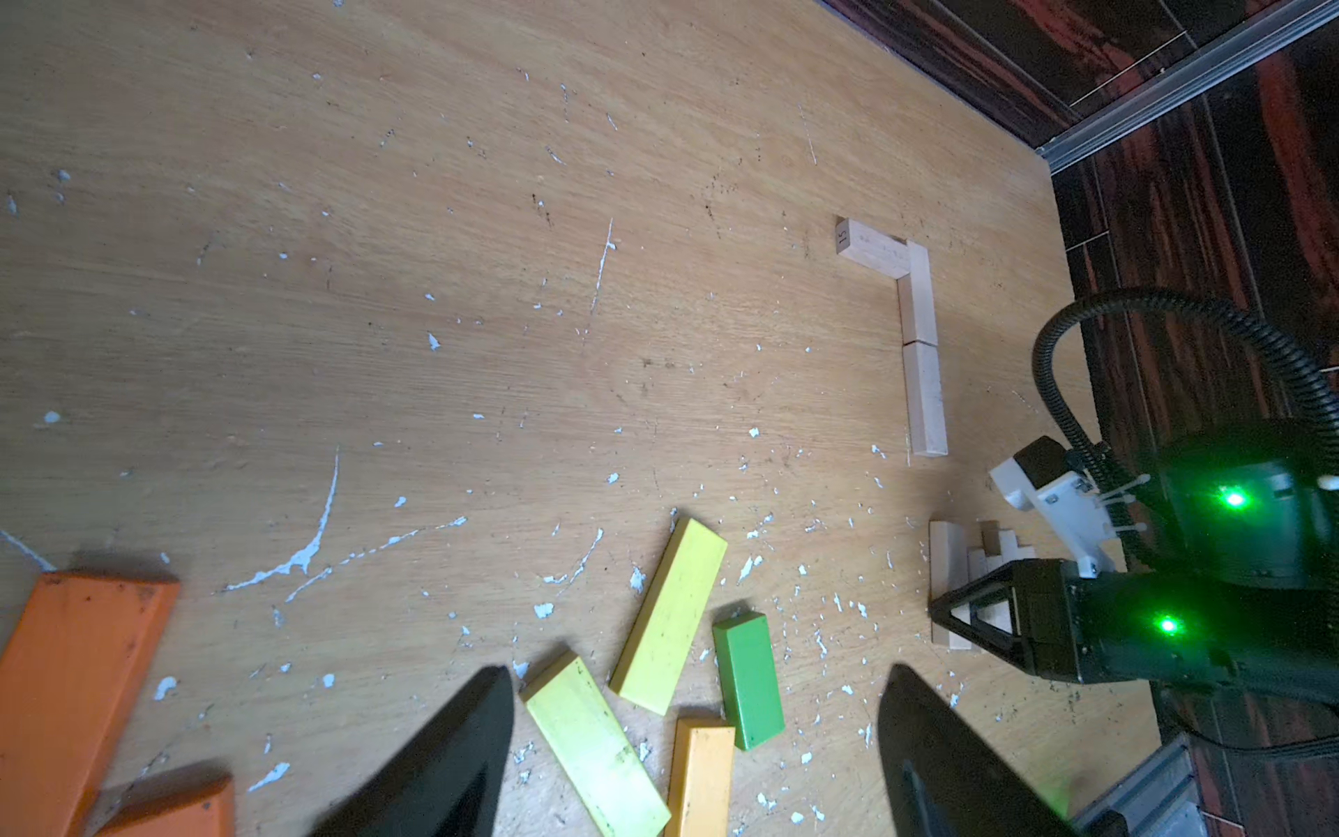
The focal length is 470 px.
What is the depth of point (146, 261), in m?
0.177
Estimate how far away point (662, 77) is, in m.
0.325
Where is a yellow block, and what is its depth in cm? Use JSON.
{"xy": [669, 614], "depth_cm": 24.6}
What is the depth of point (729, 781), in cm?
24.6
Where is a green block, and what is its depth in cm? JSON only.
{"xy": [748, 676], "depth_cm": 26.2}
